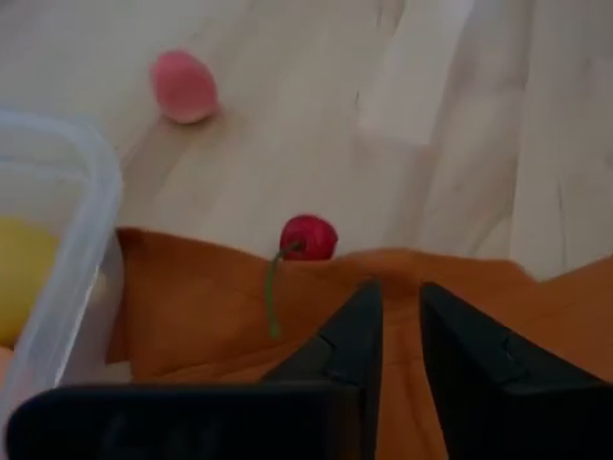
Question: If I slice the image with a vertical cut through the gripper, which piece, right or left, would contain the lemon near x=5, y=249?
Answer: Left.

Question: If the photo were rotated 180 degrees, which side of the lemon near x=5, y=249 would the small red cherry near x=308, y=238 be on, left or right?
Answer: Left.

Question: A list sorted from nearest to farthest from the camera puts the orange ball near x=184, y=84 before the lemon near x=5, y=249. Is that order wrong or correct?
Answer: Wrong.

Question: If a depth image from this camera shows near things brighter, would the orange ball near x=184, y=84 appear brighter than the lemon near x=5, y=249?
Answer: No.

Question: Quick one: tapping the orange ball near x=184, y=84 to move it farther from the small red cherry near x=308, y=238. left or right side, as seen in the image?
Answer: Right.

